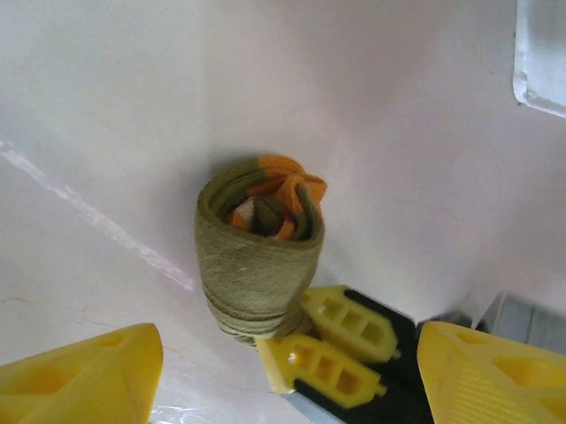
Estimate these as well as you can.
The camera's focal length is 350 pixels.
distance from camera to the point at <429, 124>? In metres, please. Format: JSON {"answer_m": 0.197}
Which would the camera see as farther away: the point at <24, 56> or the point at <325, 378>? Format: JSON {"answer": "point at <325, 378>"}
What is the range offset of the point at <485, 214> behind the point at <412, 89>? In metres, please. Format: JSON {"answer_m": 0.078}
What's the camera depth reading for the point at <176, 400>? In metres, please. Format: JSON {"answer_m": 0.236}
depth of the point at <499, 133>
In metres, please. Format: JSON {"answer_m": 0.222}
